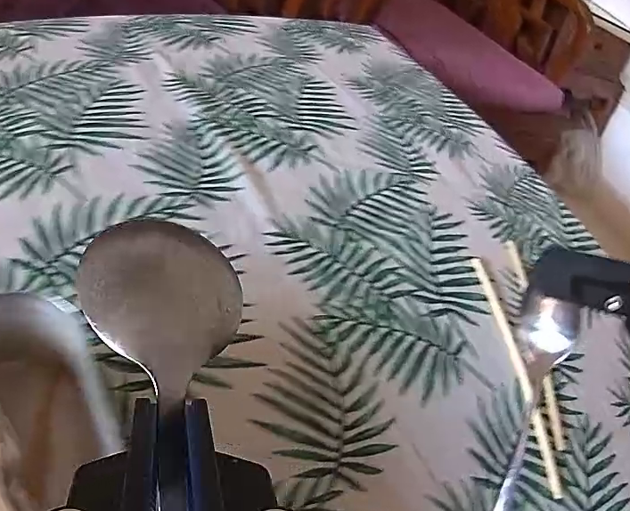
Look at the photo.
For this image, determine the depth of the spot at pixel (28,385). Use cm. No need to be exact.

23 cm.

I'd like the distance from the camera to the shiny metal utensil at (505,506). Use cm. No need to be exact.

28 cm.

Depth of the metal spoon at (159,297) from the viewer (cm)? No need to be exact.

14 cm.

